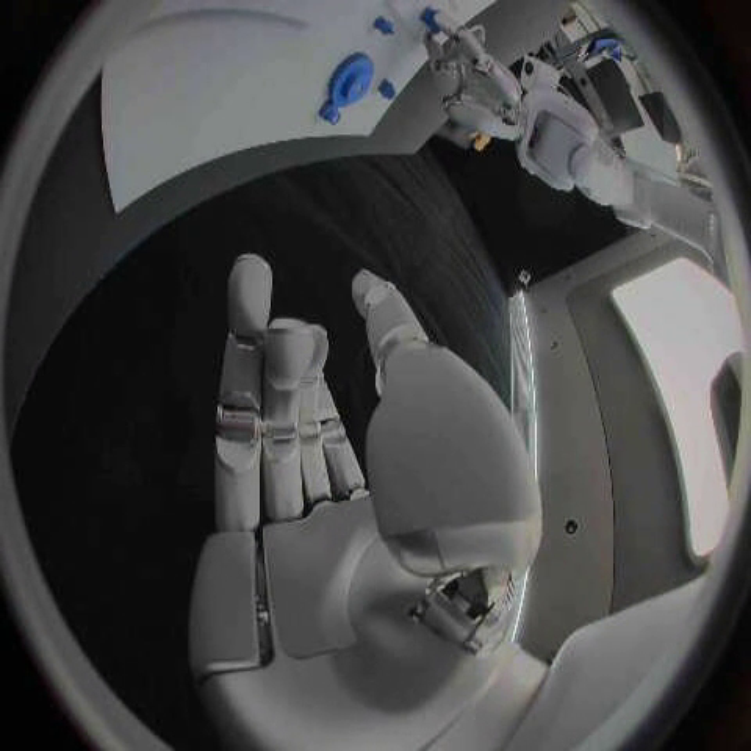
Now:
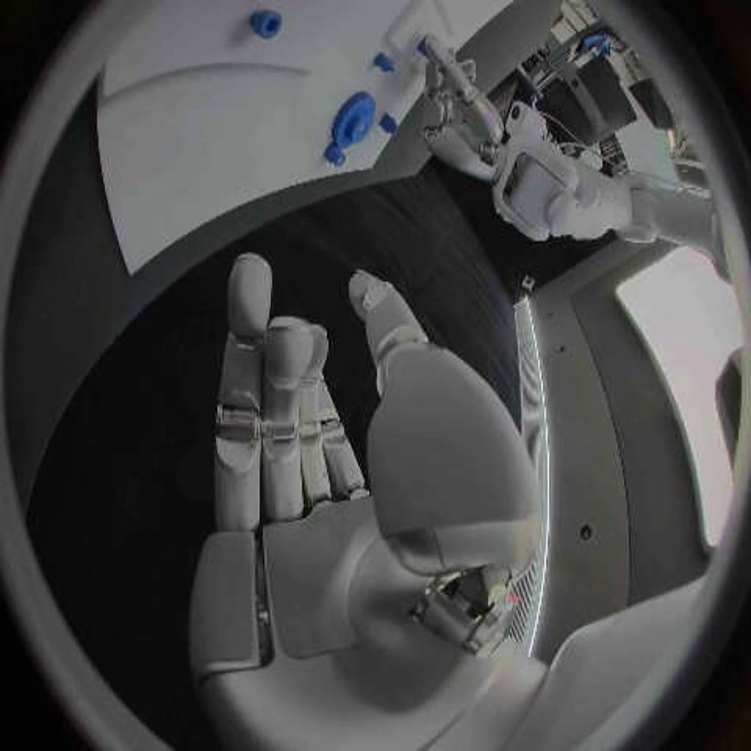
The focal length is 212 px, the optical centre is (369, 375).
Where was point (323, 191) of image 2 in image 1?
[317, 153]
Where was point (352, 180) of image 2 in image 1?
[348, 145]
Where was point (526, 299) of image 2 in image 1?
[521, 294]
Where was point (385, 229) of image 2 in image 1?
[382, 208]
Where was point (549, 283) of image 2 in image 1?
[545, 280]
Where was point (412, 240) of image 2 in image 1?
[409, 222]
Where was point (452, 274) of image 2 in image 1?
[448, 260]
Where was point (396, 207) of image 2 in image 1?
[395, 188]
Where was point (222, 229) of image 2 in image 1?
[211, 177]
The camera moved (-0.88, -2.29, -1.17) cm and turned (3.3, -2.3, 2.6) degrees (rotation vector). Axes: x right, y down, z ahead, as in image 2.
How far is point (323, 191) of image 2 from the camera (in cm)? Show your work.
Same point in image 1: (317, 153)
Lens distortion: too large to triangulate
Estimated depth: about 28.6 cm
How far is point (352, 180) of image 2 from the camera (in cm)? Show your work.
Same point in image 1: (348, 145)
Lens distortion: too large to triangulate
Estimated depth: about 33.5 cm
